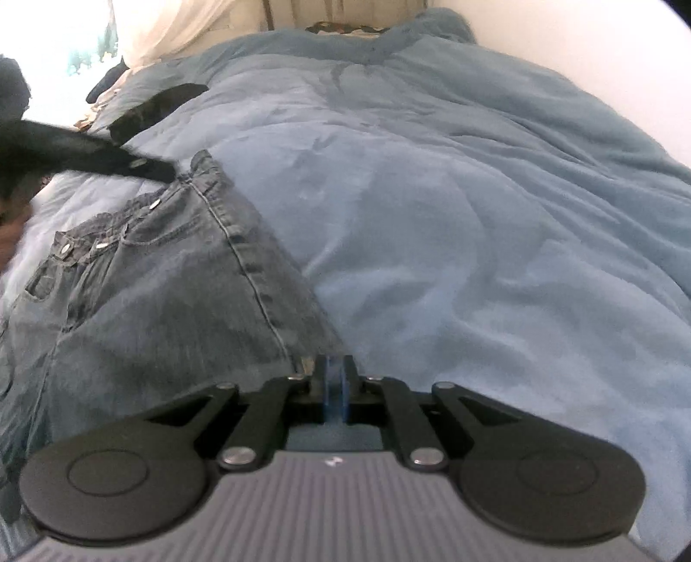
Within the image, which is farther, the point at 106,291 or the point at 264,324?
the point at 106,291

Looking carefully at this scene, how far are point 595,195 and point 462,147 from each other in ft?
0.82

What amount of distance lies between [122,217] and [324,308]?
33.5cm

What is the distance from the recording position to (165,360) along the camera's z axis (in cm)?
18.4

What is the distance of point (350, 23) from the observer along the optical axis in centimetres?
121.9

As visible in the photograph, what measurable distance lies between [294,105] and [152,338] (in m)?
0.48

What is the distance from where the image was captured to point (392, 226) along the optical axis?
0.28 meters

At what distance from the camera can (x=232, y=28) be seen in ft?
3.88

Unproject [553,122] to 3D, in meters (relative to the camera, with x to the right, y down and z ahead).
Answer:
(0.420, -0.316, 0.452)

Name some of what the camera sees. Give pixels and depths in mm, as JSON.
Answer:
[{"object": "blue comforter", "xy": [454, 194], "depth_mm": 329}]

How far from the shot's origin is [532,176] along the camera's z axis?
15.49 inches

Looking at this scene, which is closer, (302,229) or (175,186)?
(302,229)

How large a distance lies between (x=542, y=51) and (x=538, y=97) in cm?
32.1

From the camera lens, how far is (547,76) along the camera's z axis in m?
0.51

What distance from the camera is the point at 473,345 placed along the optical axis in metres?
0.21

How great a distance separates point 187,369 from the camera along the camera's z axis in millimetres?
180

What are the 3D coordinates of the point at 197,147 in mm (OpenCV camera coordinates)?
(-231, -234, 468)

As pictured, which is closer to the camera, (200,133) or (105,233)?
(105,233)
